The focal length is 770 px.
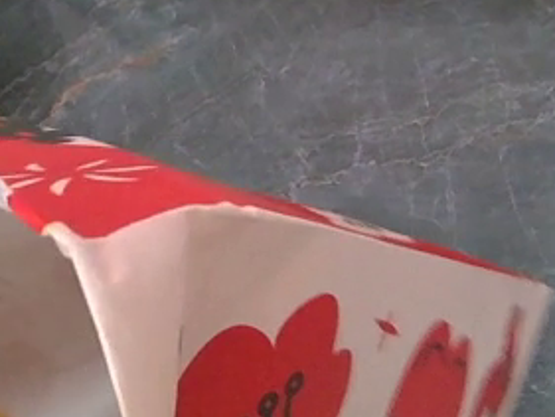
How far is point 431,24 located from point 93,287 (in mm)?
320

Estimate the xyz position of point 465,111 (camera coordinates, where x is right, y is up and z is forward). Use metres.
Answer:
(0.079, 0.042, 0.348)

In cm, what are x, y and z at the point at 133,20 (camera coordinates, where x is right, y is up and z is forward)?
(-8.2, 10.6, 42.9)

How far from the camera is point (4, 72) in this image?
458 mm

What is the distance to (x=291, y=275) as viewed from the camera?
0.111 metres

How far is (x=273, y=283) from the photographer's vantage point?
0.351ft

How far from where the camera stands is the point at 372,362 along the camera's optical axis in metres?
0.144

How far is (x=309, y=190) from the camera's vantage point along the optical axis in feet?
1.200

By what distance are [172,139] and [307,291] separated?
294mm

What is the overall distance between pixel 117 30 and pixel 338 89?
0.141m

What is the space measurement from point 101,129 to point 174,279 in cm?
35.2

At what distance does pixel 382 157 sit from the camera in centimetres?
35.7

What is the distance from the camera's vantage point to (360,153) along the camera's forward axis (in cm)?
36.1

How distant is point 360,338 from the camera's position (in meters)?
0.137

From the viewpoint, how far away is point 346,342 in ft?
0.434

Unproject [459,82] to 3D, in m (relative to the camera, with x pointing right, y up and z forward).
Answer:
(0.078, 0.055, 0.352)

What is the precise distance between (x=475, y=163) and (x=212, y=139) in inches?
4.99

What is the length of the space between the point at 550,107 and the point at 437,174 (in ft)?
0.169
